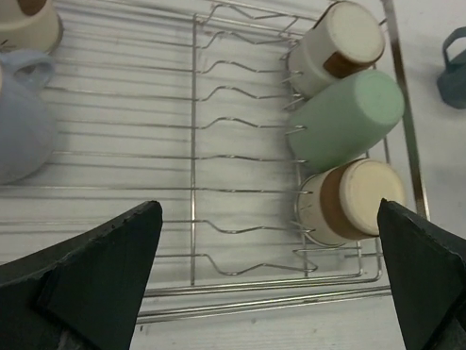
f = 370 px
<question>To drag the pale green tumbler toward the centre of the photo, which way should it be pulled, left or right?
Options: left | right</question>
<answer>left</answer>
<question>If the pale green tumbler must leave the photo by the nearest side, which way does it travel, left or right?
Options: left | right</question>
<answer>right</answer>
